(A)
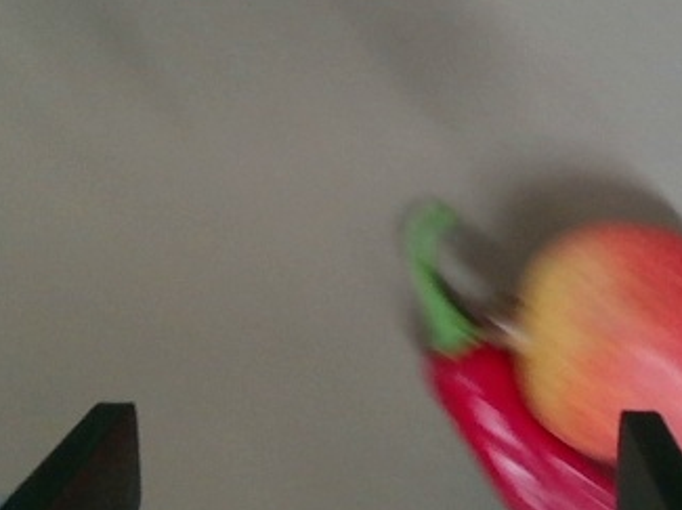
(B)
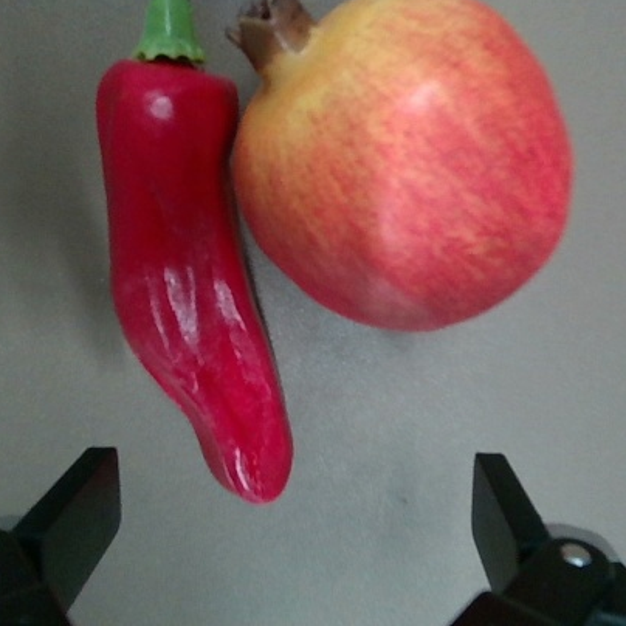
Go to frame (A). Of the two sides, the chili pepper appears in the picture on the right.
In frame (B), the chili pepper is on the left.
